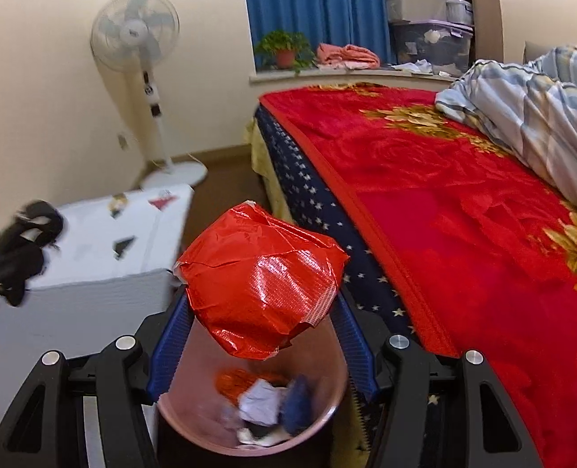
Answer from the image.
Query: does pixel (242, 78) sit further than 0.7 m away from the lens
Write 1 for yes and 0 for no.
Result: 1
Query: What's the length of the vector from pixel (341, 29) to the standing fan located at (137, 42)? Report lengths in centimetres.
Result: Estimated: 166.8 cm.
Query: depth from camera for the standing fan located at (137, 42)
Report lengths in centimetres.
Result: The standing fan located at (137, 42) sits about 87.0 cm away.
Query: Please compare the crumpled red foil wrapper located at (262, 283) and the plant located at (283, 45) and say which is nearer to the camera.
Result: The nearer one is the crumpled red foil wrapper.
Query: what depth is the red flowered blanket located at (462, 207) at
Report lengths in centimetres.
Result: Approximately 28.3 cm.
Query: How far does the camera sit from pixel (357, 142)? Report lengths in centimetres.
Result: Its depth is about 45.1 cm.
